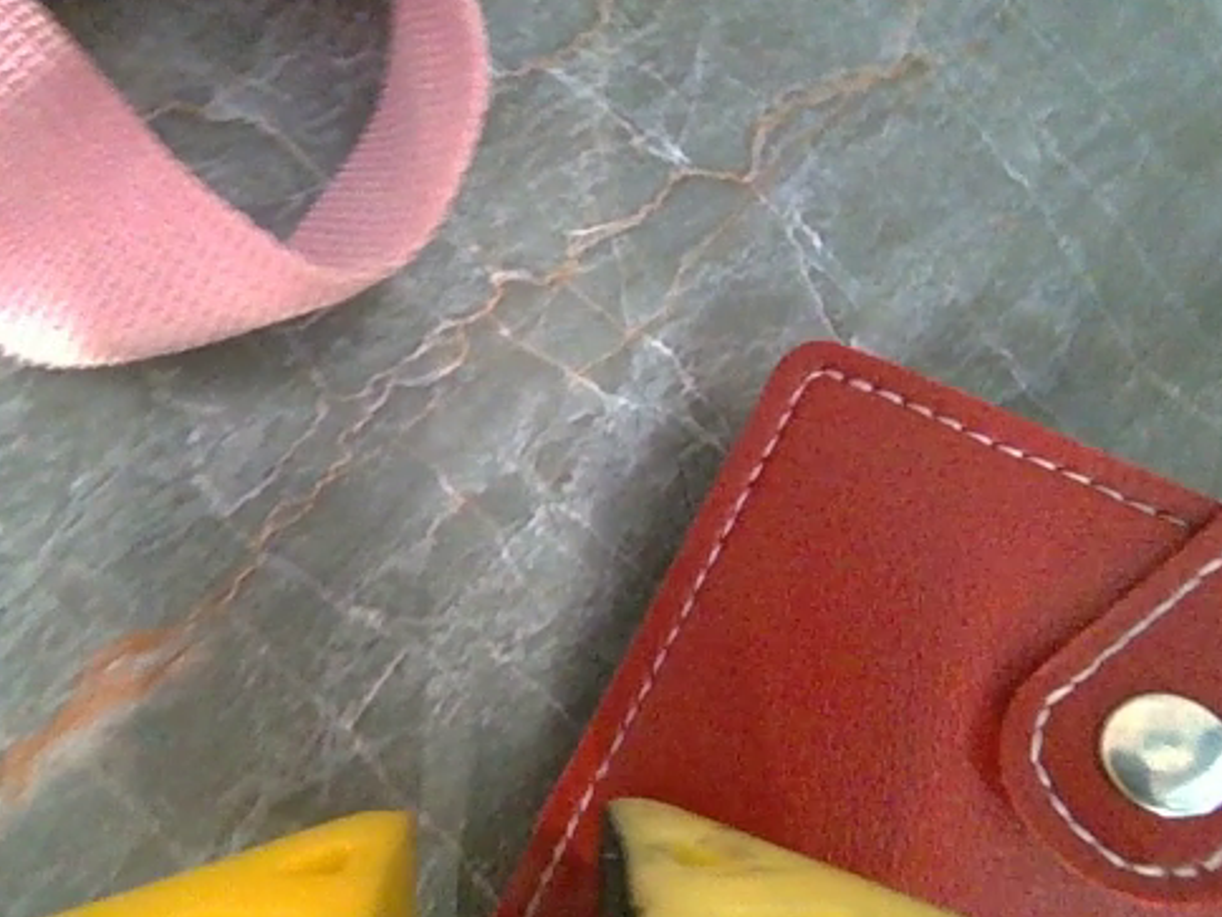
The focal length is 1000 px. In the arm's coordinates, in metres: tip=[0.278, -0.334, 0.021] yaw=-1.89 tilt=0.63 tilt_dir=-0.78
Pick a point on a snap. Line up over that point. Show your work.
Snap: at (1172, 754)
Where the gripper would land: (475, 839)
Gap right in the picture ≈ 0.050 m
Gap up in the picture ≈ 0.010 m
Picture right, in the arm's axes = (cos(yaw), sin(yaw)) = (cos(-1.89), sin(-1.89)) = (-0.314, -0.949)
Picture up, in the arm's axes = (-sin(yaw), cos(yaw)) = (0.949, -0.314)
Move = gap right × picture right + gap up × picture up = 0.050 × (-0.314, -0.949) + 0.010 × (0.949, -0.314) = (-0.006, -0.051) m
New position = tip + move = (0.278, -0.334) + (-0.006, -0.051) = (0.272, -0.385) m
Length of the move = √((-0.006)² + (-0.051)²) = 0.051 m
Lined up before the move (within 0.02 m)? 0.051 ≥ 0.02, so no
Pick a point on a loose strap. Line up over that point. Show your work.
Loose strap: at (145, 236)
Where the gripper would land: (475, 839)
Gap right in the picture ≈ -0.032 m
Gap up in the picture ≈ 0.055 m
Picture right, in the arm's axes = (cos(yaw), sin(yaw)) = (cos(-1.89), sin(-1.89)) = (-0.314, -0.949)
Picture up, in the arm's axes = (-sin(yaw), cos(yaw)) = (0.949, -0.314)
Move = gap right × picture right + gap up × picture up = -0.032 × (-0.314, -0.949) + 0.055 × (0.949, -0.314) = (0.062, 0.013) m
New position = tip + move = (0.278, -0.334) + (0.062, 0.013) = (0.340, -0.321) m
Length of the move = √(0.062² + 0.013²) = 0.063 m
Lined up before the move (within 0.02 m)? 0.063 ≥ 0.02, so no
